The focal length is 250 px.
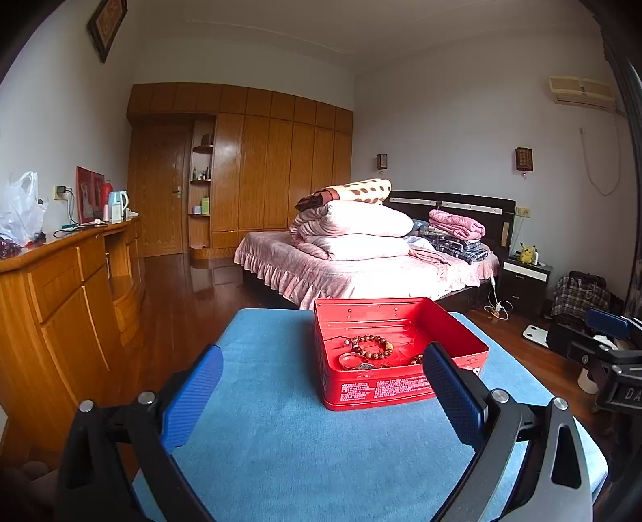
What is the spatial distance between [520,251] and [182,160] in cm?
444.6

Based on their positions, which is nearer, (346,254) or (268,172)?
(346,254)

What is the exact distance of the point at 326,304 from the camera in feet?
1.550

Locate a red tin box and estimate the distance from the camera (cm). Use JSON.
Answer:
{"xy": [380, 388], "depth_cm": 26.9}

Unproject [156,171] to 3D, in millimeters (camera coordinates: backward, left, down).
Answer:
(-2948, 2425, -1354)

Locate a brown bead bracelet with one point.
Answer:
(369,347)

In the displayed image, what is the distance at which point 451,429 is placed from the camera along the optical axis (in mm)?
223

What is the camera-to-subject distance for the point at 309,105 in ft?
11.219

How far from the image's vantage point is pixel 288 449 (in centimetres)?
20.8

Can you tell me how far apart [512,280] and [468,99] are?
7.017 ft

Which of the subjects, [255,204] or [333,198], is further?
[255,204]

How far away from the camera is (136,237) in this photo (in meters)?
1.759

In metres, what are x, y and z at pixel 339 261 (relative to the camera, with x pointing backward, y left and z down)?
(-1.283, -0.097, 0.000)

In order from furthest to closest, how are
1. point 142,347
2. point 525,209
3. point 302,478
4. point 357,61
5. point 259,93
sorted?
point 357,61, point 259,93, point 525,209, point 142,347, point 302,478

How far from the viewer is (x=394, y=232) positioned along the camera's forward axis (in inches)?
57.79

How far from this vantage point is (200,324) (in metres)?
1.494

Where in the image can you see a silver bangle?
(350, 360)

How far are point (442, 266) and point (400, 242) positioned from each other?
31.0 centimetres

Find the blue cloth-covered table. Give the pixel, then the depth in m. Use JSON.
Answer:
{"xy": [282, 443], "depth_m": 0.216}

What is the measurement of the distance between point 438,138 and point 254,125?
2.480 metres

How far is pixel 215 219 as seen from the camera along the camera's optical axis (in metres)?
3.133
